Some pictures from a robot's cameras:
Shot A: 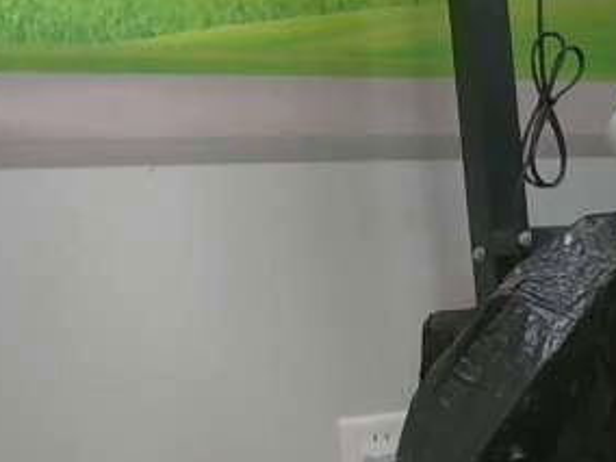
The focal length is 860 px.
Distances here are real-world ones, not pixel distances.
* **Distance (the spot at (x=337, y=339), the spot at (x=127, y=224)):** 22.5 cm
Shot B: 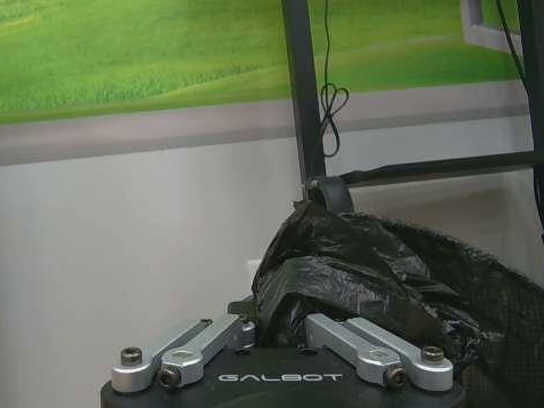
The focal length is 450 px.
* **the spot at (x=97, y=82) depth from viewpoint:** 92.4 cm
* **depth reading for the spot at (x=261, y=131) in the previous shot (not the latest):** 85.3 cm
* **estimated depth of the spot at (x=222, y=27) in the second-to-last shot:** 85.9 cm
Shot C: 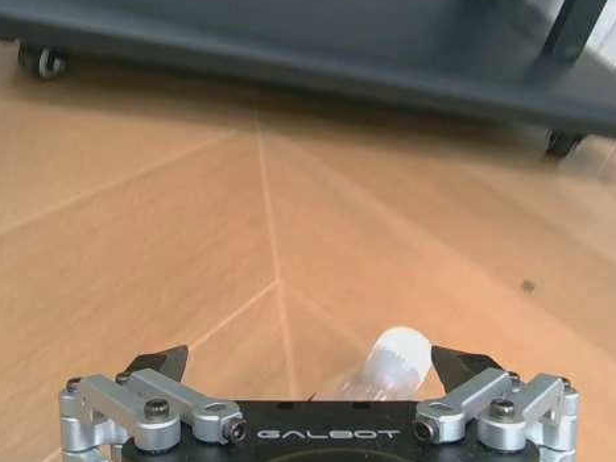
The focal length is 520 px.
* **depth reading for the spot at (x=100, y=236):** 33.4 cm
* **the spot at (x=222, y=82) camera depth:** 53.0 cm
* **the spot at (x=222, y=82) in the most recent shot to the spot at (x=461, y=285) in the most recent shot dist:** 31.1 cm
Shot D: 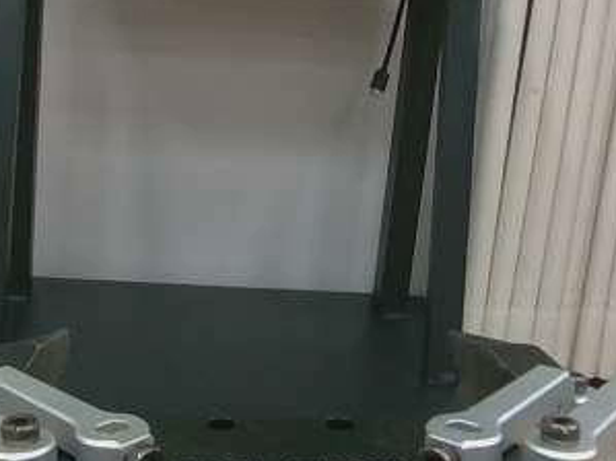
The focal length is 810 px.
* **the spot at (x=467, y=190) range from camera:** 95.4 cm
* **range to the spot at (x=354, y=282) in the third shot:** 37.1 cm
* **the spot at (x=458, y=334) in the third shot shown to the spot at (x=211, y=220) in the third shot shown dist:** 19.3 cm
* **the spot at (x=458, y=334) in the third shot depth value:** 36.3 cm
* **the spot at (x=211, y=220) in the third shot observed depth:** 37.5 cm
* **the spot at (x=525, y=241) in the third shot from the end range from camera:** 108.0 cm
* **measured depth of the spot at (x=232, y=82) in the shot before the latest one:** 53.7 cm
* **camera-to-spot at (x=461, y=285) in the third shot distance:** 40.3 cm
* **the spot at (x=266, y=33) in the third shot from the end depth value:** 98.8 cm
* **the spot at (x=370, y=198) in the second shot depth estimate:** 101.8 cm
